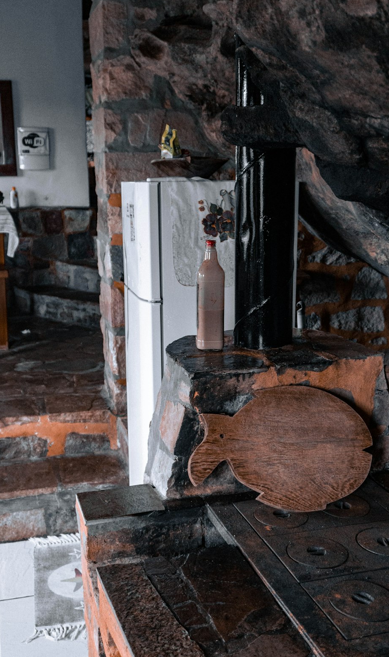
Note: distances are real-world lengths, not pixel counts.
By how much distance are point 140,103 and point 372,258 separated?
4.71ft

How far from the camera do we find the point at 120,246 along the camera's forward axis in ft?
11.4

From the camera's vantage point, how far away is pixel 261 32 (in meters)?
1.27

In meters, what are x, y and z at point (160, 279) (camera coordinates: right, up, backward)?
(-0.14, 0.21, -2.84)

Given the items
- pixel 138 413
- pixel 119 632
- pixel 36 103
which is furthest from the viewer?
pixel 36 103

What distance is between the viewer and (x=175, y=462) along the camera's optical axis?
5.95ft

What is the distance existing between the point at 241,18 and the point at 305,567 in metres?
1.19

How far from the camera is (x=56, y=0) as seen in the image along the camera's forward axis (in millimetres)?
5920

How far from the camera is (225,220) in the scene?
287cm

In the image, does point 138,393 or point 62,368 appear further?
point 62,368

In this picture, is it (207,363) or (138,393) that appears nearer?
(207,363)

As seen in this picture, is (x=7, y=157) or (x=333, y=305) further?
(x=7, y=157)

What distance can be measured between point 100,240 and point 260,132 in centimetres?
215

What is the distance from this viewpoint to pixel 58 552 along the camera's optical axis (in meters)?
3.12

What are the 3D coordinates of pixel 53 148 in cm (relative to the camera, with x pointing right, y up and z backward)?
(-134, 171, -624)

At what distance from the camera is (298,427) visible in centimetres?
187

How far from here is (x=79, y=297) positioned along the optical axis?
19.0 feet

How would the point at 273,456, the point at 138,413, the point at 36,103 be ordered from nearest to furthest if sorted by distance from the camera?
the point at 273,456
the point at 138,413
the point at 36,103

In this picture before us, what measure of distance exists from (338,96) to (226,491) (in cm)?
111

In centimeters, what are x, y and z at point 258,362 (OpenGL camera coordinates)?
(18, -10, -189)

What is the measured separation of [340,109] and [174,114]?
7.25 feet

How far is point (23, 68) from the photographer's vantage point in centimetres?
598

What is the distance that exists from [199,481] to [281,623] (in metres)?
0.49
